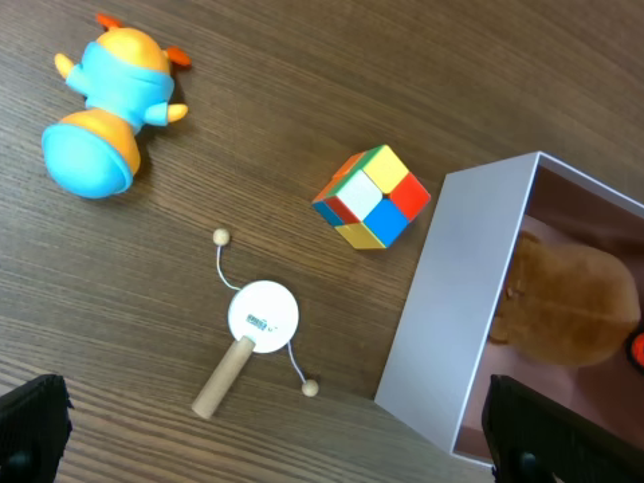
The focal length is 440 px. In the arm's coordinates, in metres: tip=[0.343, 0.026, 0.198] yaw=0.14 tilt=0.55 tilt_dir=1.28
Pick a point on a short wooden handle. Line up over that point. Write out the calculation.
Short wooden handle: at (231, 364)
Going straight down, the gripper lands at: (199, 300)
Offset right in the image: about 0.020 m
Offset up in the image: about -0.042 m
Image right, in the arm's axes = (cos(yaw), sin(yaw)) = (cos(0.14), sin(0.14)) = (0.990, 0.140)
Image up, in the arm's axes = (-sin(yaw), cos(yaw)) = (-0.140, 0.990)
Move = offset right * image right + offset up * image up = 0.020 * (0.990, 0.140) + (-0.042) * (-0.140, 0.990) = (0.026, -0.039) m
Target = tip + move = (0.343, 0.026) + (0.026, -0.039) = (0.369, -0.013) m
Distance to move = sqrt(0.026^2 + (-0.039)^2) = 0.047 m
Already lined up (within 0.02 m)? 0.047 >= 0.02, so no
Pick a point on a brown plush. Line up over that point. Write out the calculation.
Brown plush: at (568, 314)
Going straight down, the gripper lands at: (199, 300)
Offset right in the image: about 0.242 m
Offset up in the image: about -0.007 m
Image right, in the arm's axes = (cos(yaw), sin(yaw)) = (cos(0.14), sin(0.14)) = (0.990, 0.140)
Image up, in the arm's axes = (-sin(yaw), cos(yaw)) = (-0.140, 0.990)
Move = offset right * image right + offset up * image up = 0.242 * (0.990, 0.140) + (-0.007) * (-0.140, 0.990) = (0.241, 0.027) m
Target = tip + move = (0.343, 0.026) + (0.241, 0.027) = (0.584, 0.053) m
Distance to move = sqrt(0.241^2 + 0.027^2) = 0.243 m
Already lined up (within 0.02 m)? 0.243 >= 0.02, so no
